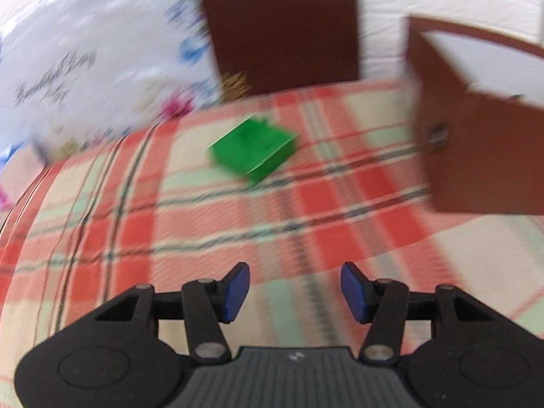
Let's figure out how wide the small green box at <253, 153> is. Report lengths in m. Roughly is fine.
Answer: 0.06
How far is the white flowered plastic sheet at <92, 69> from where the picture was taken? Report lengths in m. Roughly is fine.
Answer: 0.28
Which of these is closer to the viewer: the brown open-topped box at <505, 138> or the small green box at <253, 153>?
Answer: brown open-topped box
